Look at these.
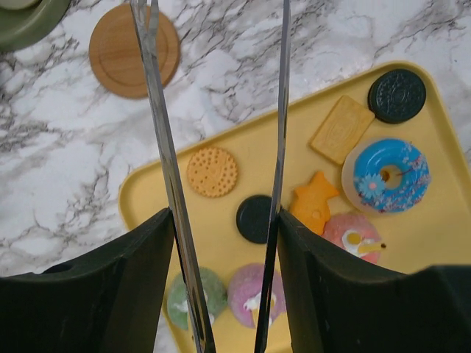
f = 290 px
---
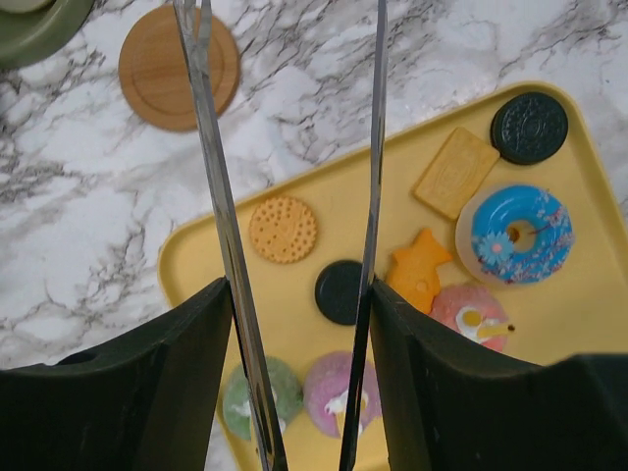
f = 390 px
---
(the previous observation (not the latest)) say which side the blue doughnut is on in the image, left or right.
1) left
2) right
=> 2
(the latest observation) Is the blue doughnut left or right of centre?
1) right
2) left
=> 1
